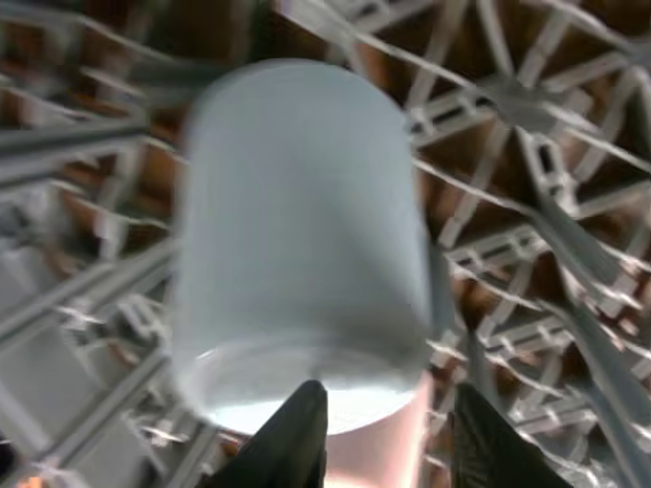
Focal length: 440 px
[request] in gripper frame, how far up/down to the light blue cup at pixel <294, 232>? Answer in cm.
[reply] In the tool frame, the vertical correction needed to align with the light blue cup at pixel <294, 232> is 2.9 cm up.
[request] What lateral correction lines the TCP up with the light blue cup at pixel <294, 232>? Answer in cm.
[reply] Just about 2.2 cm left.
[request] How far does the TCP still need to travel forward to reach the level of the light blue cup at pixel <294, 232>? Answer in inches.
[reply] The light blue cup at pixel <294, 232> is 1.0 in ahead.
